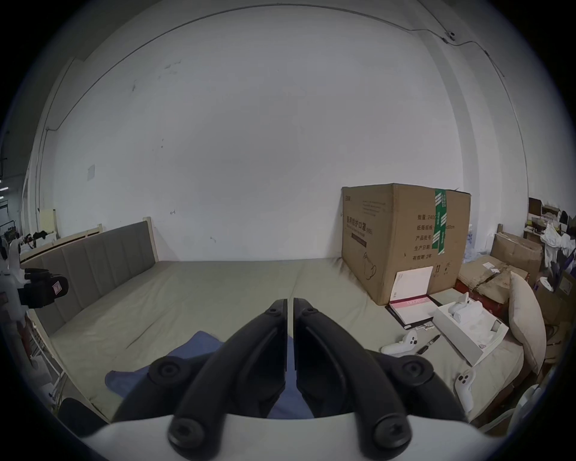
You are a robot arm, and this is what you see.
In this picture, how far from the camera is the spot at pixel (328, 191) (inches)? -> About 44.0in from the camera.
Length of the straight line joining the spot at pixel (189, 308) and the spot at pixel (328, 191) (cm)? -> Around 105.9cm.
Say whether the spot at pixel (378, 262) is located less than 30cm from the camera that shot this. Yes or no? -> No
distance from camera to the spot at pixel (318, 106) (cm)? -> It's roughly 98.3cm from the lens.
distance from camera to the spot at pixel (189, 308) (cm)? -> I'd say 61.4cm.
